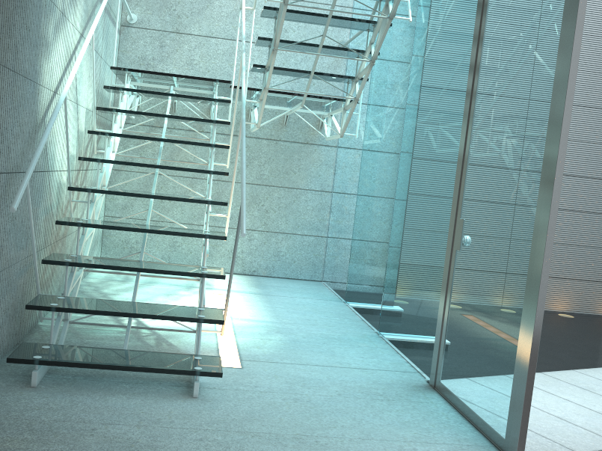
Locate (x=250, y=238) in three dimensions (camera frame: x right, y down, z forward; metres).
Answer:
(-0.45, 0.11, 5.84)

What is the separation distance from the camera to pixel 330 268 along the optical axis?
5.68m

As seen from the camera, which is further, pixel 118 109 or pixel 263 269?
pixel 263 269

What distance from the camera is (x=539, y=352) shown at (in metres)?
4.41

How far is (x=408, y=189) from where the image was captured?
150 inches

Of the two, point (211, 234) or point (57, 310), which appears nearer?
point (57, 310)

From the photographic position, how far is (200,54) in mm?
5634

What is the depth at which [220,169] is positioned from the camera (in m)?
5.75

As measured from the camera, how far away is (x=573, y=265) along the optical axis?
6.16m

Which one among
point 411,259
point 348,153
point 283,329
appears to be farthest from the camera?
point 348,153

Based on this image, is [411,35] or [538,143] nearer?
[538,143]

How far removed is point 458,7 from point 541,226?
1.47m

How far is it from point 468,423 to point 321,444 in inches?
28.4

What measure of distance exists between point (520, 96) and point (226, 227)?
1.79 metres

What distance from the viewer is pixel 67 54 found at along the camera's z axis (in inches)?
140

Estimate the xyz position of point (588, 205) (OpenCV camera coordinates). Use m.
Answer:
(2.60, -0.18, 6.13)

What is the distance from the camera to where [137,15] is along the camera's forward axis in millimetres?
5524

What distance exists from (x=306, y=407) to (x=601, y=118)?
15.2 ft

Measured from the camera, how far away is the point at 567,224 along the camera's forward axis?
20.0 ft

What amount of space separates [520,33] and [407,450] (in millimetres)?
1642

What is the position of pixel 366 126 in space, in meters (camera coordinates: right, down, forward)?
(0.48, -0.73, 4.93)

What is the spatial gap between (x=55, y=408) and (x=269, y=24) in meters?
4.17

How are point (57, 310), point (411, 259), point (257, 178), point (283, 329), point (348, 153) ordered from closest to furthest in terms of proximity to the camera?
point (57, 310) → point (411, 259) → point (283, 329) → point (348, 153) → point (257, 178)
